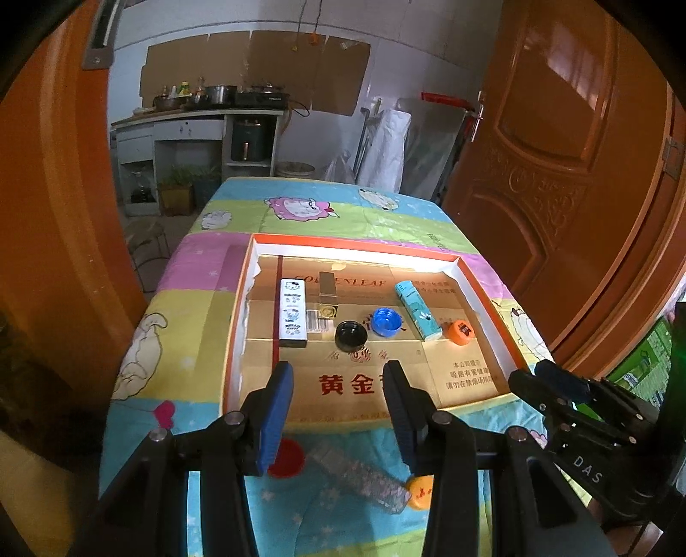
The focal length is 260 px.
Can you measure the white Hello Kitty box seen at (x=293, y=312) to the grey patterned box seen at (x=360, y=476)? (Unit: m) about 0.157 meters
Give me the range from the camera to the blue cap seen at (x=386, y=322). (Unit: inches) about 10.5 inches
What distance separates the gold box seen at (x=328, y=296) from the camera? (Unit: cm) about 25.9 centimeters
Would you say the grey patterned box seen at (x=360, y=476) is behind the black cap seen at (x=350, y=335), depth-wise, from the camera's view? nope
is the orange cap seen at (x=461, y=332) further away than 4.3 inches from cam yep
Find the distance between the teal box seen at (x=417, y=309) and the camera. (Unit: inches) about 11.2 inches
